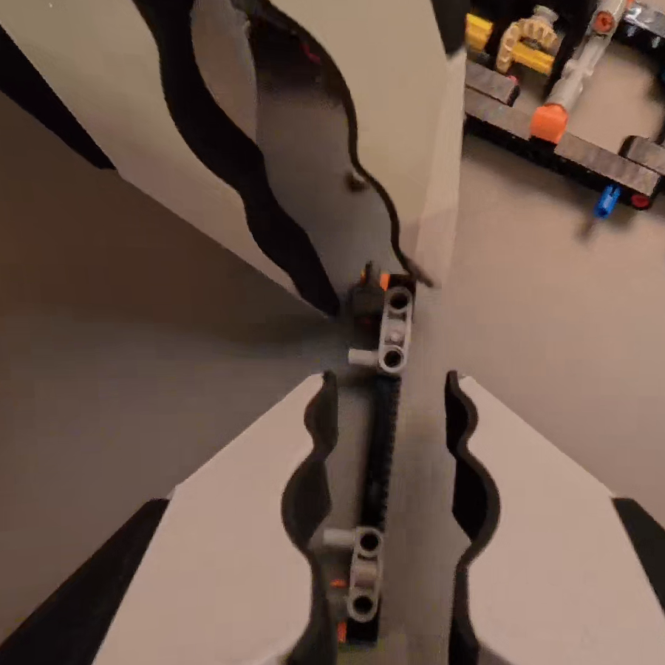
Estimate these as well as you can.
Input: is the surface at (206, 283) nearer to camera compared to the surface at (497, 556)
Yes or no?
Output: no
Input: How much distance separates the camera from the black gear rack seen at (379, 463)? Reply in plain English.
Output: From where the picture was taken, the black gear rack seen at (379, 463) is about 15.9 centimeters away.
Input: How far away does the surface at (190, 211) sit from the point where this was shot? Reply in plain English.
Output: Seen from the camera, the surface at (190, 211) lies at a depth of 14.1 centimeters.
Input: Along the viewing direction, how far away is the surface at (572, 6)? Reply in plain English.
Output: The surface at (572, 6) is at a depth of 18.3 centimeters.
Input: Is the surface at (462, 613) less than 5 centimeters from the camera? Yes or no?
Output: no
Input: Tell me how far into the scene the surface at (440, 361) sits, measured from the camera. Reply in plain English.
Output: From the viewpoint of this photo, the surface at (440, 361) is 17.2 centimeters away.
